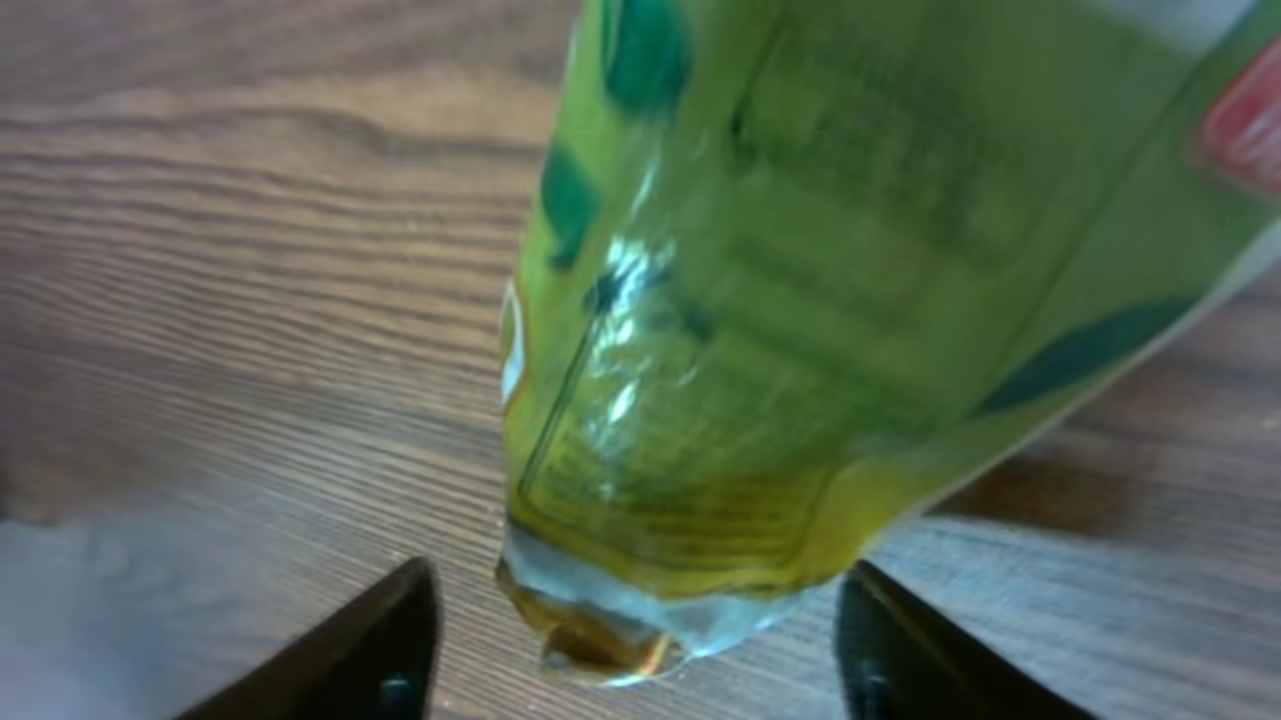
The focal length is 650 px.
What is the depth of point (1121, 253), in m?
0.076
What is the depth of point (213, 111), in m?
0.150
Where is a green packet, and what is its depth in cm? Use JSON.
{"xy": [905, 203], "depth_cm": 7.6}
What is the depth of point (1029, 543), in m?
0.098
